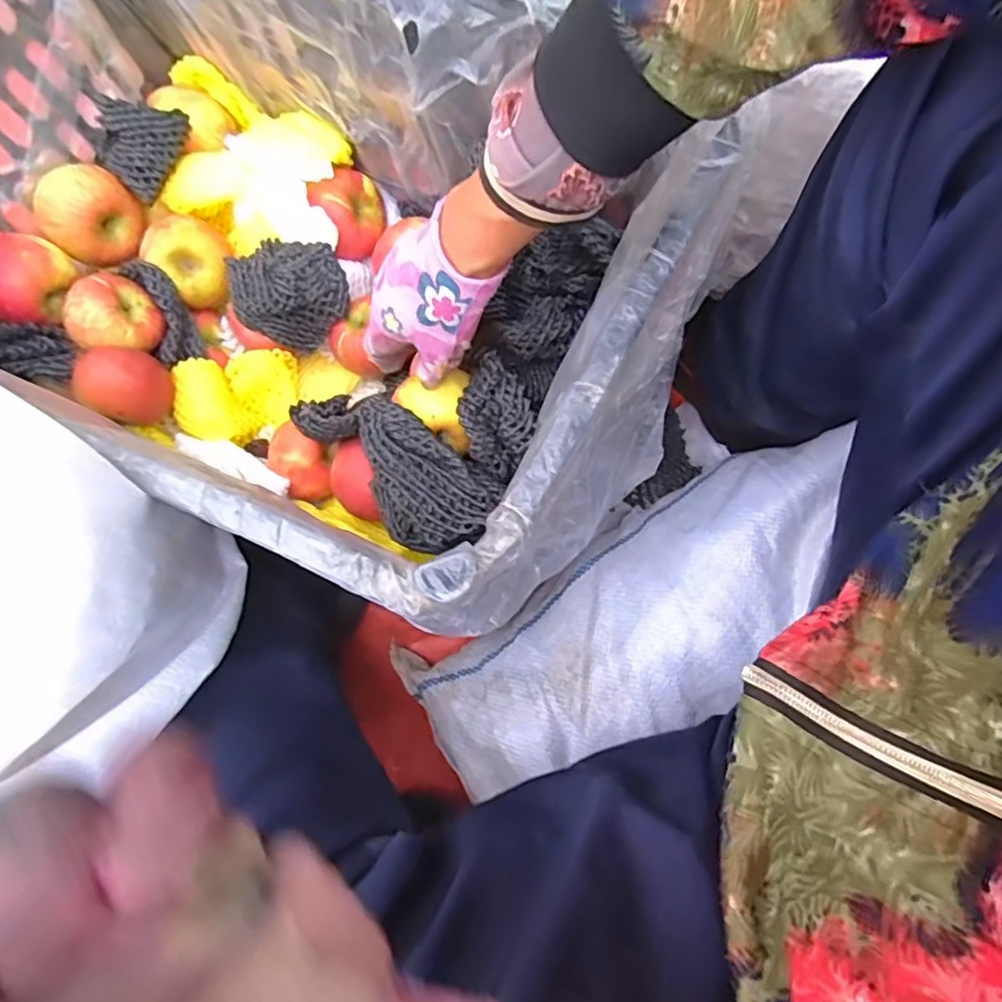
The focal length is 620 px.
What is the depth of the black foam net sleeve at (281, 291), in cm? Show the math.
Endpoints: (230, 297), (350, 298)
True size ≈ 9.8 cm
Size in the image = √((350 - 230)² + (298 - 297)²) = 120 px
Depth = focal length · true size / size in the image = 620 · 9.8 / 120 = 50.6 cm
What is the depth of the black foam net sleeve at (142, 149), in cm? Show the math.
Endpoints: (142, 102), (142, 203)
True size ≈ 8.0 cm
Size in the image = 203 - 102 = 101 px
Depth = focal length · true size / size in the image = 620 · 8.0 / 101 = 49.1 cm
